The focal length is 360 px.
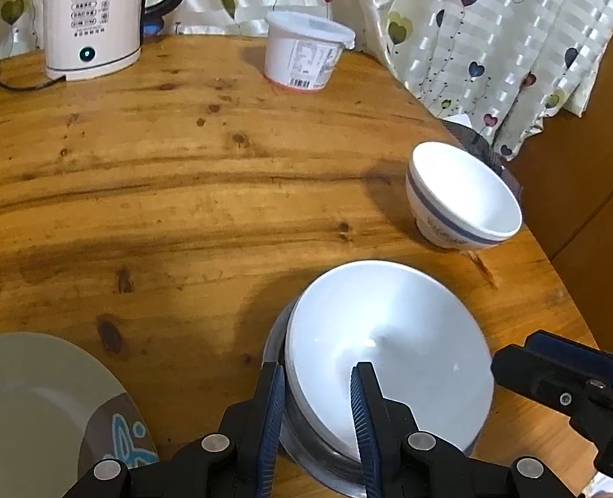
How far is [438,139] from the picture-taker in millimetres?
462

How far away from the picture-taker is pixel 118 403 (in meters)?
0.137

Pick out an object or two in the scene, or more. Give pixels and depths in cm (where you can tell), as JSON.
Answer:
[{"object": "kettle", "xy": [100, 2]}, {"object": "steel bowl", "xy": [317, 460], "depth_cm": 13.6}, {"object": "blue-banded white bowl", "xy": [463, 203]}, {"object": "white tub", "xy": [308, 51], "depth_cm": 39.3}]

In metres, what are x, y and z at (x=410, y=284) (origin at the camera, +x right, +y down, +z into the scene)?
(0.058, 0.019, 0.195)

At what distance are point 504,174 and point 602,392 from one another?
2.699ft

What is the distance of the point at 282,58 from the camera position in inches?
16.12

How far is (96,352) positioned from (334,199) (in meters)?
0.225

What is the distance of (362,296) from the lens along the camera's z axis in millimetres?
187

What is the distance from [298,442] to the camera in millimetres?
141

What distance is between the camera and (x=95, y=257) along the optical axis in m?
0.218

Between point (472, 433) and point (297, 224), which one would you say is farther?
point (297, 224)

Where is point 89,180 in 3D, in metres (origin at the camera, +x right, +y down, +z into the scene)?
(-0.181, -0.061, 0.259)

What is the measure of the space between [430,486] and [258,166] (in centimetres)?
29.4

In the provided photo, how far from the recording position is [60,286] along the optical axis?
0.197 m

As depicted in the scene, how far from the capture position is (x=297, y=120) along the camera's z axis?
390 millimetres

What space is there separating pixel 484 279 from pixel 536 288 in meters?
0.077

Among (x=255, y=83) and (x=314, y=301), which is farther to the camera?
(x=255, y=83)

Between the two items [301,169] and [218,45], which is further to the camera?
[218,45]
